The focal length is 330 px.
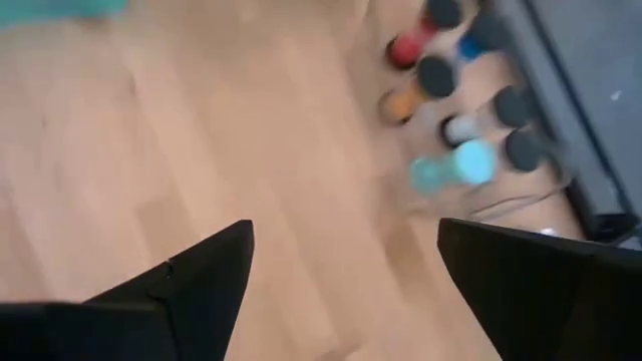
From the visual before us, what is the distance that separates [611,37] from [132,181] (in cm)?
234.8

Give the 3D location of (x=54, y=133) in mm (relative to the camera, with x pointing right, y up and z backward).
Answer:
(-272, 46, -330)

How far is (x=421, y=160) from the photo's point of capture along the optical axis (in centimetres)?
41.6

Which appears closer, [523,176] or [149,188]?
[149,188]

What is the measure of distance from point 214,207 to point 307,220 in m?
0.105

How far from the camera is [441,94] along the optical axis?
32.2 centimetres

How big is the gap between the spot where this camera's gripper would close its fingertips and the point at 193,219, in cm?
28.3

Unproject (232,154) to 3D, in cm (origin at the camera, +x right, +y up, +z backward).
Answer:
(-9.9, 2.8, -36.9)

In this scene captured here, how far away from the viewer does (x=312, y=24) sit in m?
0.414

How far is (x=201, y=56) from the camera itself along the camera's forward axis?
1.233ft

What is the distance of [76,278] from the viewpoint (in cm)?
31.8

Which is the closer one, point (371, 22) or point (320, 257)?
point (320, 257)

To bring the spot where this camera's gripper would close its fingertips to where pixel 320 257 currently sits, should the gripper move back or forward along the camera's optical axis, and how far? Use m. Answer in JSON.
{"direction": "forward", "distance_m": 0.267}

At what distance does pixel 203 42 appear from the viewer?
1.241ft

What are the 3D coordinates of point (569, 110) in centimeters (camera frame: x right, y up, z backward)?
(122.9, 33.7, -159.0)

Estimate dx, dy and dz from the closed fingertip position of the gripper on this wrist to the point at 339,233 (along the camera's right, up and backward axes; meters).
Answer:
(0.012, -0.045, -0.276)

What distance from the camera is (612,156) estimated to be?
1614 millimetres

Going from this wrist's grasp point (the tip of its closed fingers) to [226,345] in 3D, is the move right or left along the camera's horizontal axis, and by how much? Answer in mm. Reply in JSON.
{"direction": "left", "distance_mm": 35}

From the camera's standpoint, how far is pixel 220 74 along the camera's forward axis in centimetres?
37.8

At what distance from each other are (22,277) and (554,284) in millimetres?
417

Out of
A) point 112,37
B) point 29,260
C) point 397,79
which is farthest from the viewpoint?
point 397,79

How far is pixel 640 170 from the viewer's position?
1.642 m

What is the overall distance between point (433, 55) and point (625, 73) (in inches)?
81.91

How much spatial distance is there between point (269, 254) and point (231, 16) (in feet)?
0.936

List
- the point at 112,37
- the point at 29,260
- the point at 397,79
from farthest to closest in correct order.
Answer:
the point at 397,79 → the point at 112,37 → the point at 29,260

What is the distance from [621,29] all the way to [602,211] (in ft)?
6.390

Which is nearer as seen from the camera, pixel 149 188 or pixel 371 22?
pixel 149 188
